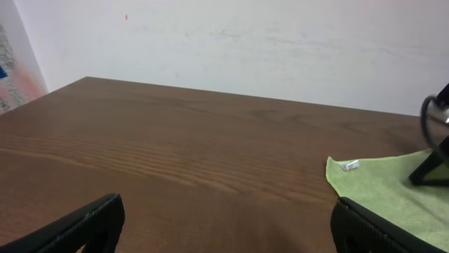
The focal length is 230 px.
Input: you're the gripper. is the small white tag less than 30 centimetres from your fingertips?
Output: Nope
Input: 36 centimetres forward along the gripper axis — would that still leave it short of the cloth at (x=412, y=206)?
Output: Nope
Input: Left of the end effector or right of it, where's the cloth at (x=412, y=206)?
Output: Right
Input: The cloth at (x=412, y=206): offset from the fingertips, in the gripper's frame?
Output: 25.9 centimetres right, 16.5 centimetres down, 16.3 centimetres forward
